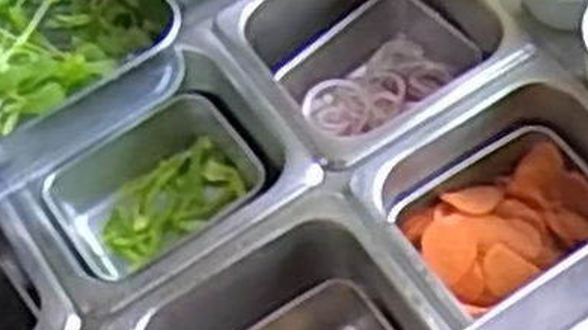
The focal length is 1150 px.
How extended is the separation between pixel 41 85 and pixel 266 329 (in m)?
0.220

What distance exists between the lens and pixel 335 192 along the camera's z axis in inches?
28.85

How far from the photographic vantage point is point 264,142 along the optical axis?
0.797 metres

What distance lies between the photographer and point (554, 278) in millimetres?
592

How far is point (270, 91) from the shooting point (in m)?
0.798

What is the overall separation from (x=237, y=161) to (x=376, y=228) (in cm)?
18.0

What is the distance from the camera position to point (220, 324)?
734 millimetres

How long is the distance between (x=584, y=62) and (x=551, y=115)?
41 mm

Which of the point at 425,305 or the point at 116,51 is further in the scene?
the point at 116,51

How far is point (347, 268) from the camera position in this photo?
2.443 feet

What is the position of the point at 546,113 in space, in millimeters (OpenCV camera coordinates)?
(169, -35, 762)

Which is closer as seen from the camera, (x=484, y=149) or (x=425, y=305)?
(x=425, y=305)

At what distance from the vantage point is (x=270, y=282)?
2.435 ft

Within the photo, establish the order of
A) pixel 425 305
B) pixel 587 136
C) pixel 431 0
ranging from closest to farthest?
pixel 425 305 < pixel 587 136 < pixel 431 0

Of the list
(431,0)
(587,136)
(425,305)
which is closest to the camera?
(425,305)

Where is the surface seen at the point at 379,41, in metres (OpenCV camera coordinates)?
(0.066, -0.096, 0.890)

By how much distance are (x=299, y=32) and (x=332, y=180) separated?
142mm

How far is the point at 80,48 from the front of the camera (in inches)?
31.40

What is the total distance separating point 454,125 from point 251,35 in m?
0.163

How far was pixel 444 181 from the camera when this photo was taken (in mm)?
780

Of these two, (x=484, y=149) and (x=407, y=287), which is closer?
(x=407, y=287)

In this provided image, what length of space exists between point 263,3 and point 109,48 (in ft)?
0.365

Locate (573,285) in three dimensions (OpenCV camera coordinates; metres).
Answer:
(0.148, 0.064, 0.601)
